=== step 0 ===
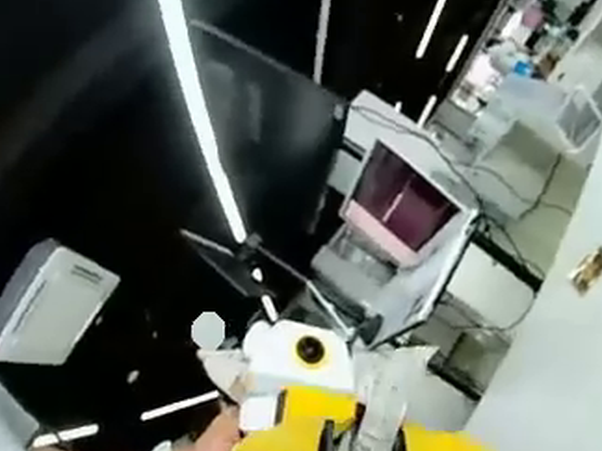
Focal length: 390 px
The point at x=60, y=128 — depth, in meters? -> 1.96 m
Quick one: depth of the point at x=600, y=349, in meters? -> 0.27 m
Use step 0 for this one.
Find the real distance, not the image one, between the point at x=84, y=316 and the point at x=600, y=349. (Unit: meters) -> 3.24 m
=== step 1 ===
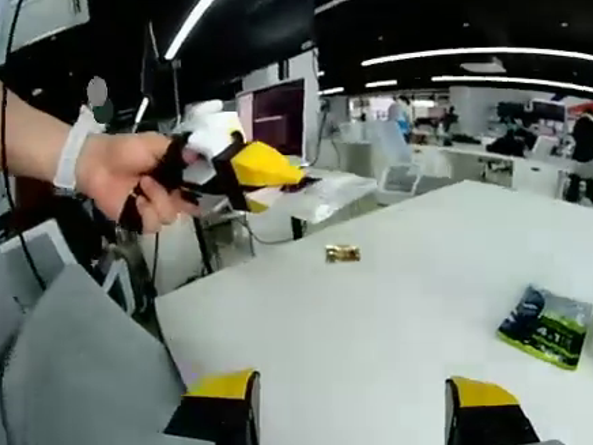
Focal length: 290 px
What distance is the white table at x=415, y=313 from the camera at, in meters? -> 0.33 m
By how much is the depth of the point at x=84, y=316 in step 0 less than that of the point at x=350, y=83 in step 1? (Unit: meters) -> 2.65 m
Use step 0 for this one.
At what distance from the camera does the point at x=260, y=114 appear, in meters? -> 0.78 m
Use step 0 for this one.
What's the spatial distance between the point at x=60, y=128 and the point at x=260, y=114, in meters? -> 1.82 m
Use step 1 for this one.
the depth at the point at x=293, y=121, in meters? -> 0.73 m
